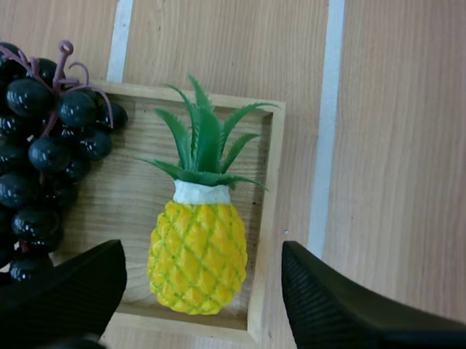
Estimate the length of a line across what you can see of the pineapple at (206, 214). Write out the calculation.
Real size ≈ 12.2 cm
Opposite edges: (200, 84), (211, 314)
Apparent size = √((211 - 200)² + (314 - 84)²) = 230 px
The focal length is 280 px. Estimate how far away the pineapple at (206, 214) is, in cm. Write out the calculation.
Depth = focal length × real size / apparent size = 280 × 12.2 / 230 = 14.9 cm
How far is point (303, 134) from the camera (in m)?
0.210
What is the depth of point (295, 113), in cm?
21.1
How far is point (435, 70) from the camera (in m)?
0.209
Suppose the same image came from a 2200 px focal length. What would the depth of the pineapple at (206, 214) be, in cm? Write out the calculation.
Depth = focal length × real size / apparent size = 2200 × 12.2 / 230 = 116.7 cm
